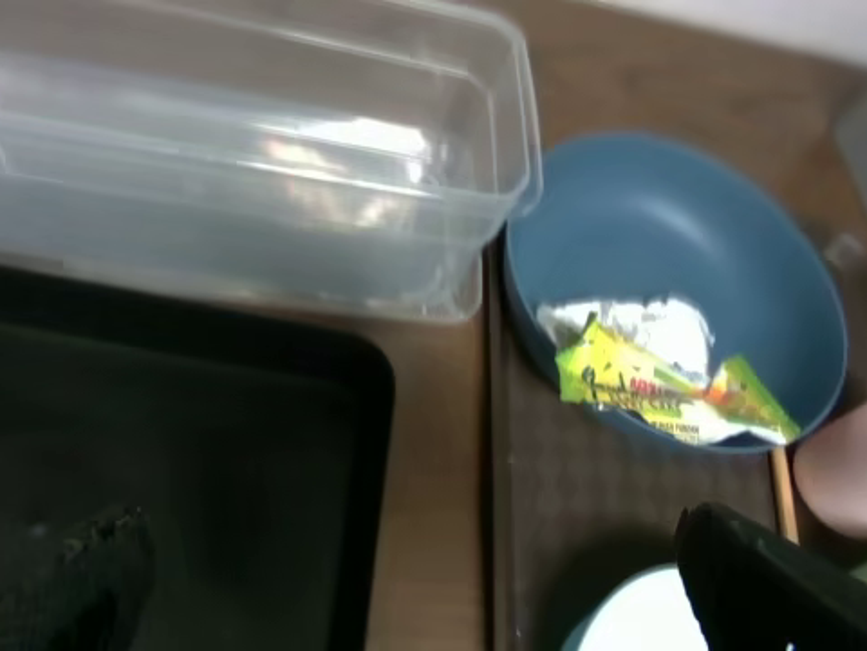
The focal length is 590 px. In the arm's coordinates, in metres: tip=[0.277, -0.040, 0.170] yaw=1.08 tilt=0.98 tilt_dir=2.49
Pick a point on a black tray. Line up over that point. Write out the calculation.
Black tray: pixel (46, 398)
Spot straight below the gripper: (308, 605)
Gap right in the image: about -0.125 m
Gap up in the image: about 0.081 m
Image right, in the arm's axes = (cos(yaw), sin(yaw)) = (cos(1.08), sin(1.08)) = (0.471, 0.882)
Image up, in the arm's axes = (-sin(yaw), cos(yaw)) = (-0.882, 0.471)
Move = gap right * image right + gap up * image up = -0.125 * (0.471, 0.882) + 0.081 * (-0.882, 0.471) = (-0.130, -0.072) m
Target = tip + move = (0.277, -0.040) + (-0.130, -0.072) = (0.147, -0.112) m
Length of the move = sqrt((-0.130)^2 + (-0.072)^2) = 0.149 m
Lined up before the move (within 0.02 m)? 0.149 >= 0.02, so no
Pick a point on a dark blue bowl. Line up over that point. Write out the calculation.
Dark blue bowl: pixel (649, 226)
Spot straight below the gripper: (308, 605)
Gap right in the image: about 0.197 m
Gap up in the image: about 0.228 m
Image right, in the arm's axes = (cos(yaw), sin(yaw)) = (cos(1.08), sin(1.08)) = (0.471, 0.882)
Image up, in the arm's axes = (-sin(yaw), cos(yaw)) = (-0.882, 0.471)
Move = gap right * image right + gap up * image up = 0.197 * (0.471, 0.882) + 0.228 * (-0.882, 0.471) = (-0.108, 0.281) m
Target = tip + move = (0.277, -0.040) + (-0.108, 0.281) = (0.169, 0.241) m
Length of the move = sqrt((-0.108)^2 + 0.281^2) = 0.301 m
Lined up before the move (within 0.02 m)? 0.301 >= 0.02, so no
